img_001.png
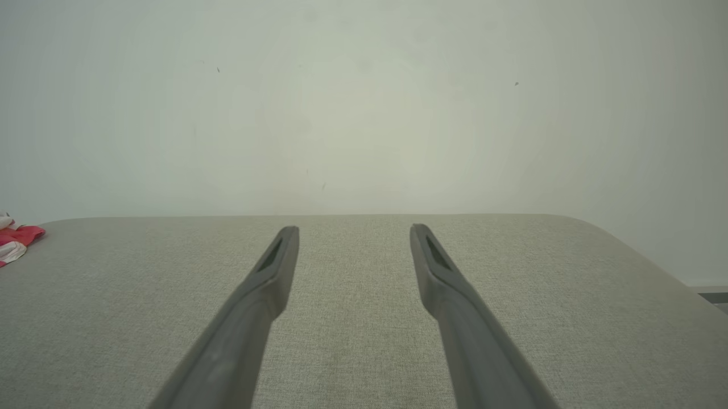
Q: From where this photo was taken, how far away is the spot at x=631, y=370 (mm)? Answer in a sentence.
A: Looking through the camera, the spot at x=631, y=370 is about 201 millimeters away.
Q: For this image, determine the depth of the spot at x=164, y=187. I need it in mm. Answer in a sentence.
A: From the lens, the spot at x=164, y=187 is about 653 millimeters away.
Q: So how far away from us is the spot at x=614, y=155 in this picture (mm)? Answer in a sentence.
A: The estimated depth of the spot at x=614, y=155 from the camera is 565 millimeters.
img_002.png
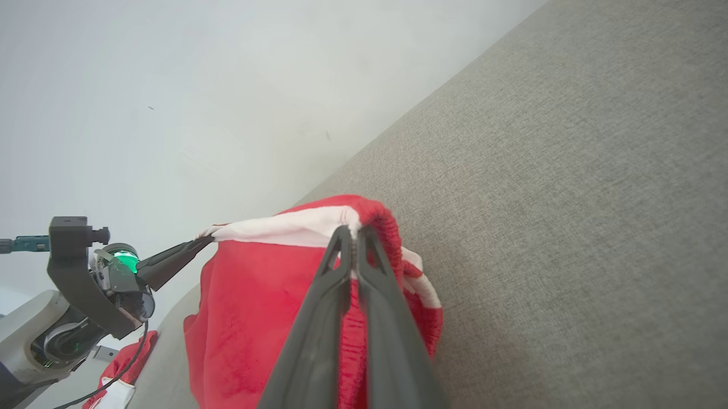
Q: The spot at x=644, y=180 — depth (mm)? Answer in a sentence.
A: The range from the camera to the spot at x=644, y=180 is 114 millimeters.
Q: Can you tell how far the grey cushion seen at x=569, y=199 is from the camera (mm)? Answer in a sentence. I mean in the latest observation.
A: Seen from the camera, the grey cushion seen at x=569, y=199 lies at a depth of 131 millimeters.
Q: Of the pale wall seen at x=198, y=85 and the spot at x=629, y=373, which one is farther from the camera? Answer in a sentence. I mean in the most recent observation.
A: Measured from the camera, the farther of the spot at x=629, y=373 and the pale wall seen at x=198, y=85 is the pale wall seen at x=198, y=85.
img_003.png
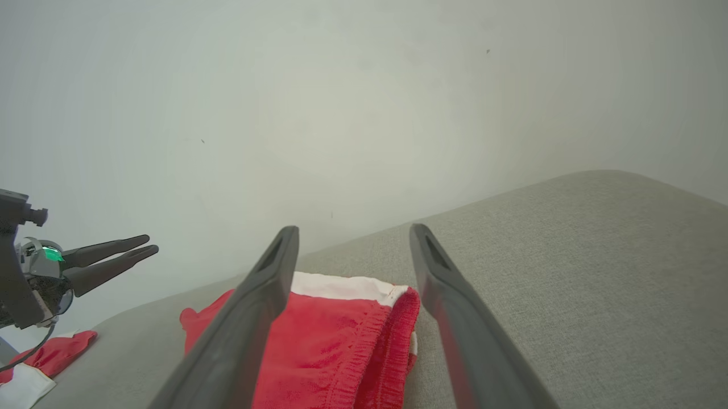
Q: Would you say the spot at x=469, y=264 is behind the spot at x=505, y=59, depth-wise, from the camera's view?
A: No.
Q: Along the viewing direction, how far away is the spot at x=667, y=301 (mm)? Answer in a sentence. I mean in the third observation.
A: The camera sees the spot at x=667, y=301 at a depth of 192 millimeters.
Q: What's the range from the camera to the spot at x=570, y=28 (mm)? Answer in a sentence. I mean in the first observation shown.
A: Along the camera's viewing axis, the spot at x=570, y=28 is 483 millimeters out.
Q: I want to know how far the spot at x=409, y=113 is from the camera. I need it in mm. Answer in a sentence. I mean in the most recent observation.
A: The spot at x=409, y=113 sits 539 millimeters from the camera.
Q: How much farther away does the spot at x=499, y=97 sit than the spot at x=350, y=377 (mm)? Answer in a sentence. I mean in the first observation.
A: The distance from the camera to the spot at x=499, y=97 exceeds that to the spot at x=350, y=377 by 332 millimeters.
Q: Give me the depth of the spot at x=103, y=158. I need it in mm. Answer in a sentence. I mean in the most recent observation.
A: The spot at x=103, y=158 sits 612 millimeters from the camera.
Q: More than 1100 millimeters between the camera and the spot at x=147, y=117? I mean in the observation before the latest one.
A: No.
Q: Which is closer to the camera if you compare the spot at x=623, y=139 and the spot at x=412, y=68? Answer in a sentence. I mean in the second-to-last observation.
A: Between the spot at x=623, y=139 and the spot at x=412, y=68, the one closer to the camera is the spot at x=623, y=139.
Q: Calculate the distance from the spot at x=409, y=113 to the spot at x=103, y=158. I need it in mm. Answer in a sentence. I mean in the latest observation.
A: The actual distance between the spot at x=409, y=113 and the spot at x=103, y=158 is close to 698 millimeters.
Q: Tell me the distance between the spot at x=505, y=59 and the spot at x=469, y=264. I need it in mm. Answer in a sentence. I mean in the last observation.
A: The distance from the spot at x=505, y=59 to the spot at x=469, y=264 is 421 millimeters.
